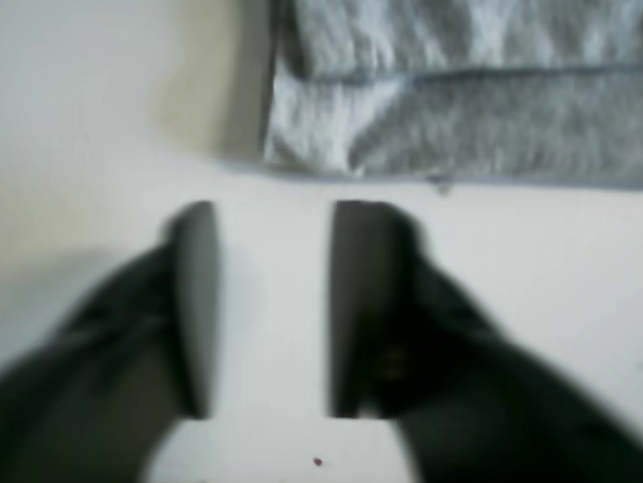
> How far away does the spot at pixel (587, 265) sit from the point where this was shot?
Looks like 15.1 centimeters.
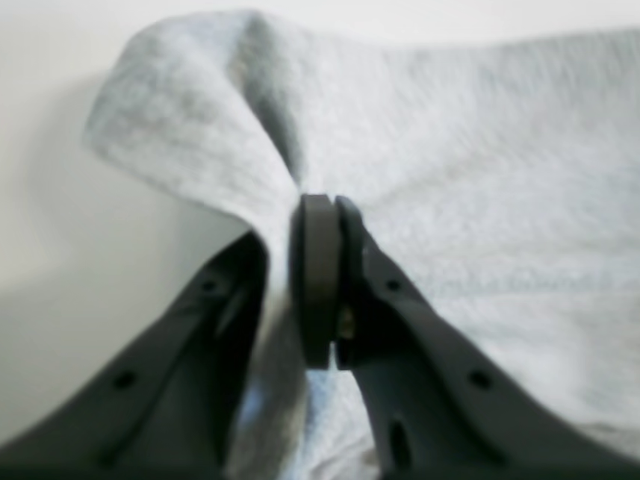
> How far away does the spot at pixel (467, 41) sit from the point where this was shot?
Looks like 17.2 centimeters.
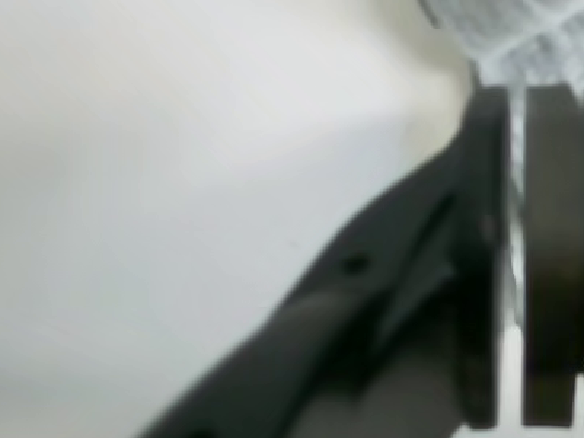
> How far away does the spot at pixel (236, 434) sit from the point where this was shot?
Looks like 6.7 centimeters.
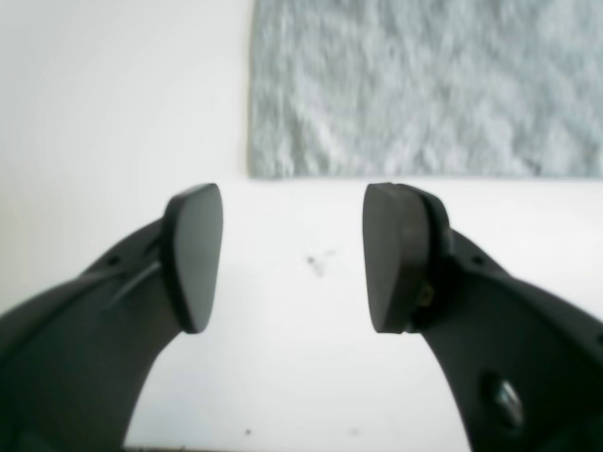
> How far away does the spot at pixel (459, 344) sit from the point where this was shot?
Looks like 7.9 centimeters.
